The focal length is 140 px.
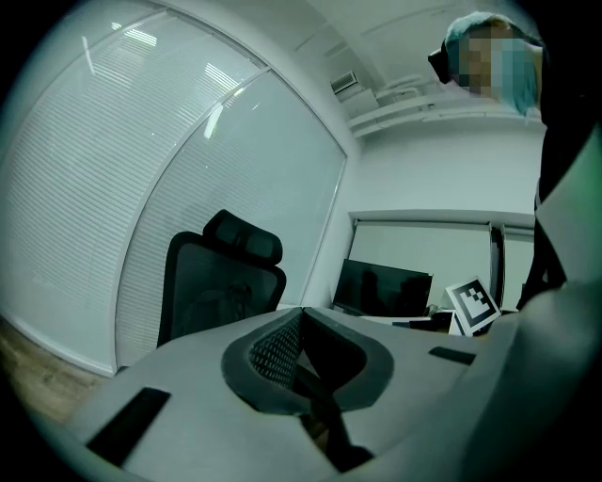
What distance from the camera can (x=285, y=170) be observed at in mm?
978

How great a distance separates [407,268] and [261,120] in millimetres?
1662

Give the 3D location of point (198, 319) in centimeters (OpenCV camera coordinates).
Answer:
(-30.4, 23.8, 33.8)

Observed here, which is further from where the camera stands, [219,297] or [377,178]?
[377,178]

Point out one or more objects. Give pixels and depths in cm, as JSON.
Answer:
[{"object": "bag", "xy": [226, 306], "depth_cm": 41.7}]

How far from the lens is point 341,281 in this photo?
109.4 centimetres

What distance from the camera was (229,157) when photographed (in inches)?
27.70

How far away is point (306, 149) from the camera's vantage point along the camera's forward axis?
3.599ft

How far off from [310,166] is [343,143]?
71.8cm

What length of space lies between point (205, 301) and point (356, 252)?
1.423 meters

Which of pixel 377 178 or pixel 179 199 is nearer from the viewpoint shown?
pixel 179 199

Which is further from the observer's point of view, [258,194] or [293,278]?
[293,278]

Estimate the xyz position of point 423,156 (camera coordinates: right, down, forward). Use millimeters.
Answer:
(1366, -927, 1154)

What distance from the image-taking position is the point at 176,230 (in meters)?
0.563

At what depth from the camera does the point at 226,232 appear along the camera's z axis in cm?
55.3

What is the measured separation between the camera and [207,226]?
469 millimetres

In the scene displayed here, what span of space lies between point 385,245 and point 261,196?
1229mm

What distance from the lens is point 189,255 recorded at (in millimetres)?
457
